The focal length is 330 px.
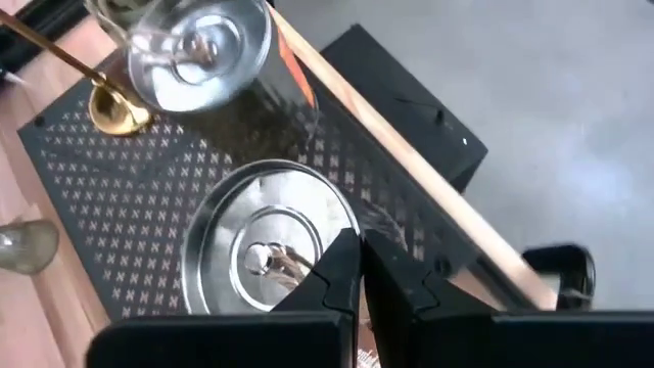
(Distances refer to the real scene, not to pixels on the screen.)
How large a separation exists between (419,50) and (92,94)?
132.3 cm

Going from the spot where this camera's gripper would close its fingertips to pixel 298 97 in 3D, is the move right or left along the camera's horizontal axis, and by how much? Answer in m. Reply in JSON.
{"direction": "left", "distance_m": 0.032}

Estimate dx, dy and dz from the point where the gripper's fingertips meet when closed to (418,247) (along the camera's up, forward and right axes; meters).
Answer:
(-0.019, 0.091, 0.040)

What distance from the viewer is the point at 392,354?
71 mm

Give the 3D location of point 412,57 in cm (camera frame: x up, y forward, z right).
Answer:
(52.8, 136.3, 32.3)

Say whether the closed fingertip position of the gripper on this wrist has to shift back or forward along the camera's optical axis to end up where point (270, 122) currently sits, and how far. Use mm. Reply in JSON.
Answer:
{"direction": "forward", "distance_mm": 76}

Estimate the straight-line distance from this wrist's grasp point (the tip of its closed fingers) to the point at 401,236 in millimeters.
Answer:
100

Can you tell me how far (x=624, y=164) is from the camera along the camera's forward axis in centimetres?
111.7

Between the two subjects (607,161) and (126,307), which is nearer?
(126,307)

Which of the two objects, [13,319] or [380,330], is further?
[13,319]

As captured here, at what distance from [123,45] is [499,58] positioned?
1.42 m

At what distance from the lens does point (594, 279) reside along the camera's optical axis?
25.8cm

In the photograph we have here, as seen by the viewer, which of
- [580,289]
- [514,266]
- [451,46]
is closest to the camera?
[580,289]

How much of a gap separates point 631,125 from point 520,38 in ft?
1.66

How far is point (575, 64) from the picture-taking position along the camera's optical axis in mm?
1239

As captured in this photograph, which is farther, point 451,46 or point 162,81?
point 451,46

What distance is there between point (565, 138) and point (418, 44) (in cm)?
66.8

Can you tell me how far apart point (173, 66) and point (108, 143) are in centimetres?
14.6

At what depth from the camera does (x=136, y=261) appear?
0.23 meters

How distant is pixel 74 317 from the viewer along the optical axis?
1.250ft

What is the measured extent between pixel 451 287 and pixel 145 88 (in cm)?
16.2

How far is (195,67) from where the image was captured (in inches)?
6.35

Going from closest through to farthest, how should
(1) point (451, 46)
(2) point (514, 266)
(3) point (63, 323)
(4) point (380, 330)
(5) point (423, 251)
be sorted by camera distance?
1. (4) point (380, 330)
2. (5) point (423, 251)
3. (2) point (514, 266)
4. (3) point (63, 323)
5. (1) point (451, 46)

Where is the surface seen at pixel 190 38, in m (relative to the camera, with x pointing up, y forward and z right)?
(0.074, 0.166, -0.073)

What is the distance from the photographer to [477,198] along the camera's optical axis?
3.814 ft

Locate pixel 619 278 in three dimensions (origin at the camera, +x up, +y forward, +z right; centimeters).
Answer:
(-28.9, 101.7, 88.7)

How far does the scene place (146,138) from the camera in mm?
260
